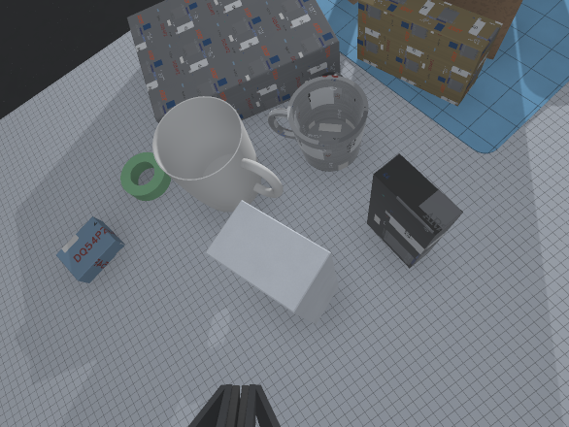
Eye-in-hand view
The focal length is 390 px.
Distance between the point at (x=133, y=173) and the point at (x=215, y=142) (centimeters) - 11.5 centimeters
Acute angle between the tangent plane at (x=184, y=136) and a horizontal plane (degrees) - 88 deg
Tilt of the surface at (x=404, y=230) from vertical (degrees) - 0 deg
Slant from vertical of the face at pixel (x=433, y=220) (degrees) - 90 deg
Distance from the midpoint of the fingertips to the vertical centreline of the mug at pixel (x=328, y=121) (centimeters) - 23.8 centimeters
